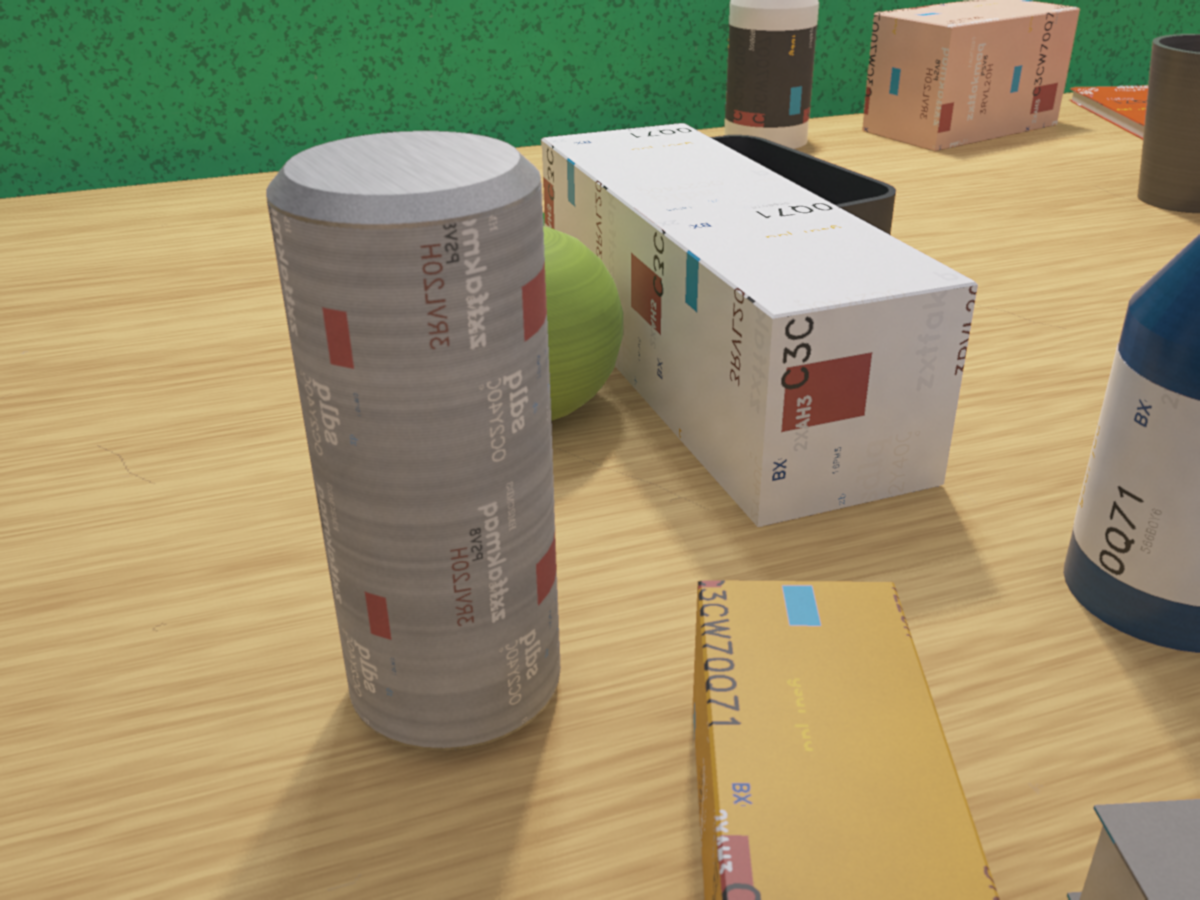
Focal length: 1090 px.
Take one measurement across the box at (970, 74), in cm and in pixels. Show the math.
Physical size ≈ 14.0 cm
Edge pixels: (869, 64), (1064, 84)
Apparent size = √((1064 − 869)² + (84 − 64)²) = 196 px
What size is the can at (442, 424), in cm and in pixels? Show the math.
Physical size ≈ 13.7 cm
Edge pixels: (394, 133), (495, 740)
Apparent size = √((495 − 394)² + (740 − 133)²) = 615 px
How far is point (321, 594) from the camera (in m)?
0.31
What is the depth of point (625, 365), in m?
0.43
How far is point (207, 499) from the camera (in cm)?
35.7
